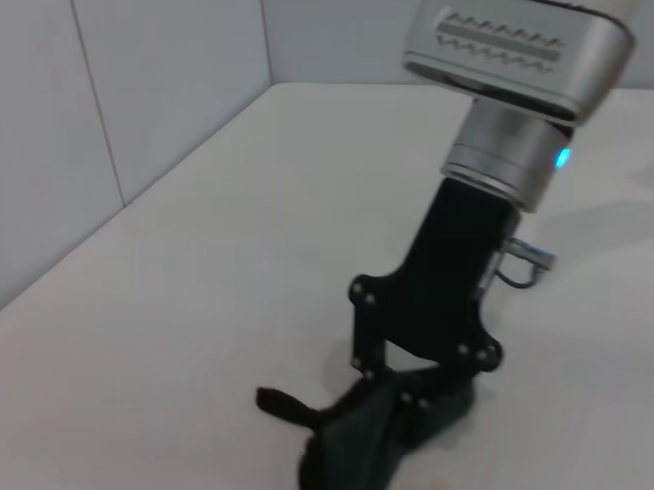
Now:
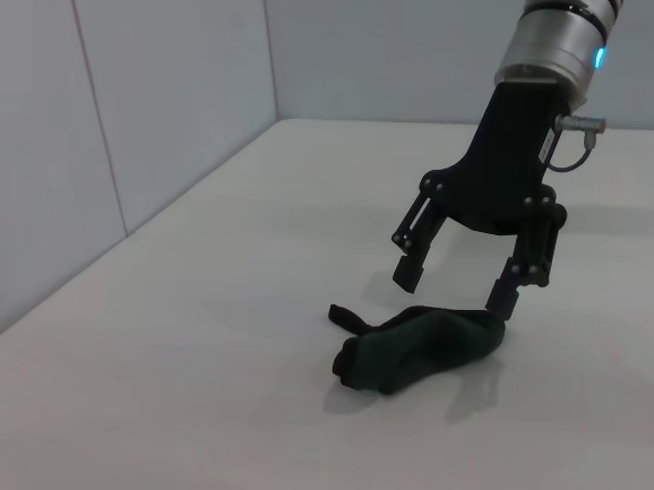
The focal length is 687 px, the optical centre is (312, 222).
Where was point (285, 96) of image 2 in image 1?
[279, 59]
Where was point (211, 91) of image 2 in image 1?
[204, 55]
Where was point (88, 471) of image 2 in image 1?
[100, 450]
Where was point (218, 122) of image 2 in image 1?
[213, 88]
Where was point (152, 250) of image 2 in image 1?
[151, 221]
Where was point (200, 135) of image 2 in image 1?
[195, 101]
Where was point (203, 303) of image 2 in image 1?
[207, 276]
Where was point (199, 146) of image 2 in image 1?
[194, 113]
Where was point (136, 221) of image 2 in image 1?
[133, 191]
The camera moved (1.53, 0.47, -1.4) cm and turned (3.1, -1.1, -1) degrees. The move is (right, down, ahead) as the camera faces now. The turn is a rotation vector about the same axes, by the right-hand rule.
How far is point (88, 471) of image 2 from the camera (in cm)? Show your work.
Match in image 1: (100, 450)
Lens distortion: small
Without the rotation = (100, 450) rotated by (-3.1, 1.1, 1) degrees = (106, 487)
Disparity in x = 106 - 88 = 18 px
Pixels from centre = 106 - 312 = -206 px
Depth = (focal length * move right - pixels from centre * move ahead) / disparity = (687 * 1.53 - (-206) * (-1.4)) / 18 = (1051.11 - 288.4) / 18 = 762.71 / 18 = 42.4 cm
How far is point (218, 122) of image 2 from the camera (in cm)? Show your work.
Match in image 1: (213, 88)
Lens distortion: small
Without the rotation = (213, 88) rotated by (-3.1, 1.1, 1) degrees = (229, 125)
Disparity in x = 229 - 218 = 11 px
Pixels from centre = 229 - 312 = -83 px
Depth = (focal length * move right - pixels from centre * move ahead) / disparity = (687 * 1.53 - (-83) * (-1.4)) / 11 = (1051.11 - 116.2) / 11 = 934.91 / 11 = 85.0 cm
